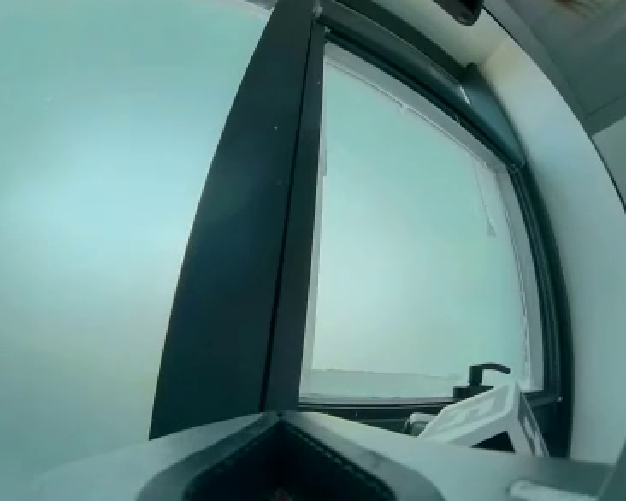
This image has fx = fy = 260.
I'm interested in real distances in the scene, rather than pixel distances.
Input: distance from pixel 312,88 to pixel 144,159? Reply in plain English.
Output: My estimate is 10.6 inches.
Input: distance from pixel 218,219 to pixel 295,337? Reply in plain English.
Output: My estimate is 4.9 inches.
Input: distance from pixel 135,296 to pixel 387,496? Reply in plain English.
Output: My estimate is 11.2 inches.
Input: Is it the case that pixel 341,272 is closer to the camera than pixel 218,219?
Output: no
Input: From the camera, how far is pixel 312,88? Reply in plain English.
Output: Pixel 312,88 sits about 15.1 inches away.
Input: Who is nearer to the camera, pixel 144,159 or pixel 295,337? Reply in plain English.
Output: It's pixel 295,337.
